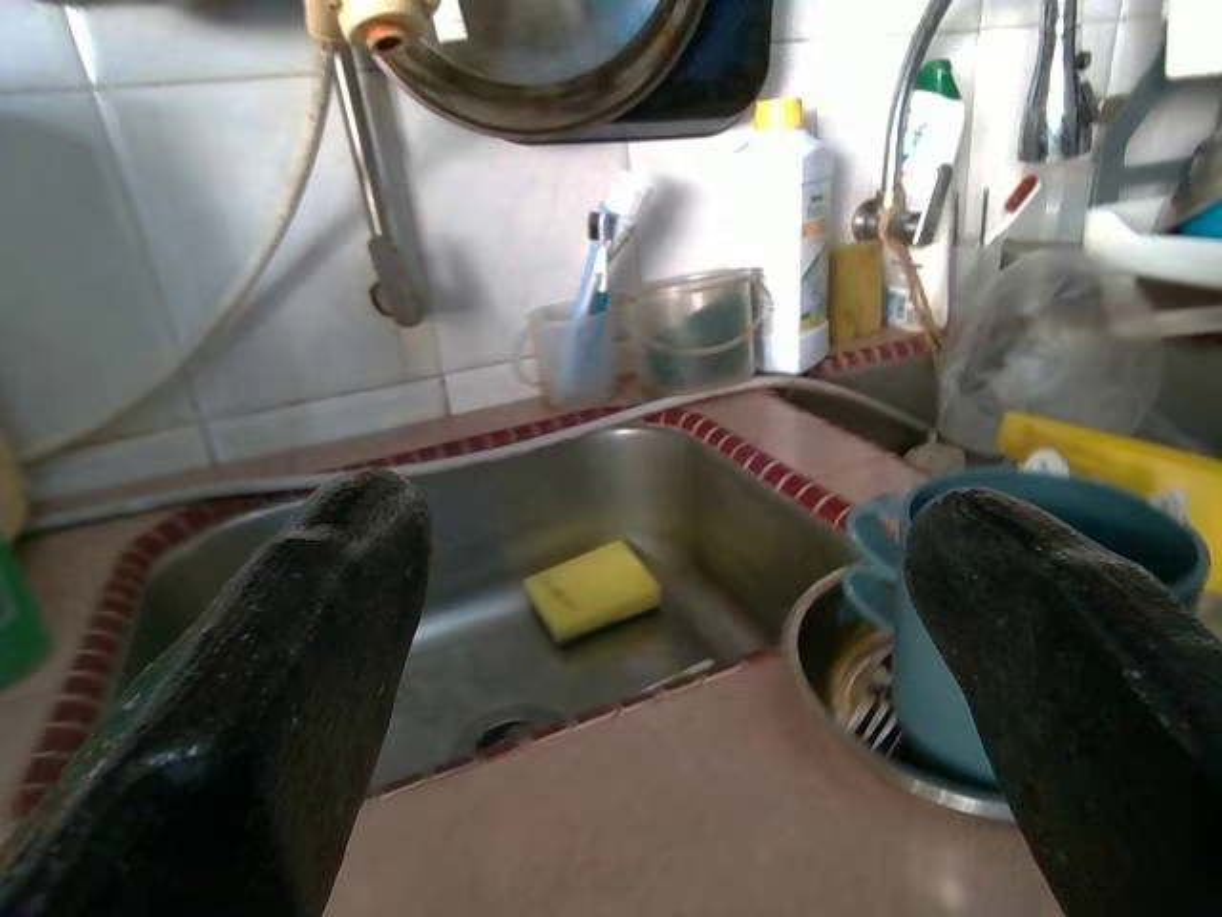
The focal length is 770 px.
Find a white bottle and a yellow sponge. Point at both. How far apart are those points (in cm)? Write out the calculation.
White bottle: at (791, 163), depth ≈ 60.6 cm
Yellow sponge: at (604, 587), depth ≈ 61.7 cm
Offset across the image ≈ 36.9 cm
Depth offset = 61.7 - 60.6 = 1.1 cm
Straight-line distance = √(offset across the image² + depth offset²) = √(36.9² + 1.1²) = 36.9 cm
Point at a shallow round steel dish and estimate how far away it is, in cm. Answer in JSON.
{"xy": [837, 658], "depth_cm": 30.4}
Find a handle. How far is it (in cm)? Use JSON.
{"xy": [867, 587], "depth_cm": 29.4}
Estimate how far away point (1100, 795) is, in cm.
6.7
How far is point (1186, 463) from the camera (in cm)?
27.5
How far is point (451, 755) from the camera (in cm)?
50.8
